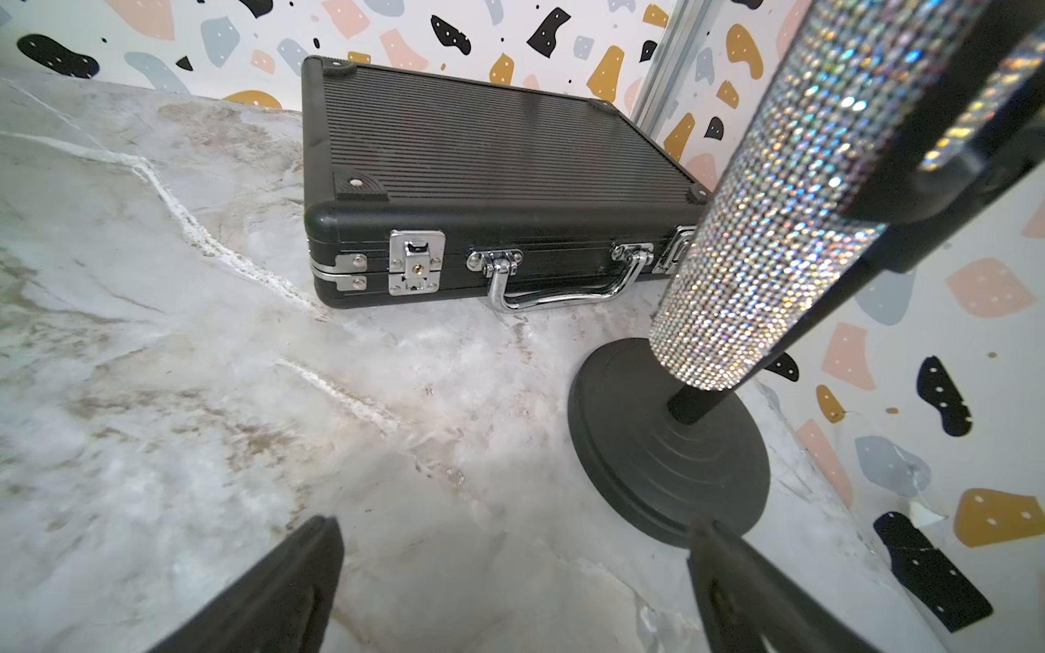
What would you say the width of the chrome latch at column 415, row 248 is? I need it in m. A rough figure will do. 0.03 m or so.
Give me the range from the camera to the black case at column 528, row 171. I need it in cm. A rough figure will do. 24 cm or so.
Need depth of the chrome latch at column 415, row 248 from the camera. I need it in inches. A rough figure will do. I'd estimate 8 in.
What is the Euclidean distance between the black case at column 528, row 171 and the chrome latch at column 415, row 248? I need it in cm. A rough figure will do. About 10 cm.
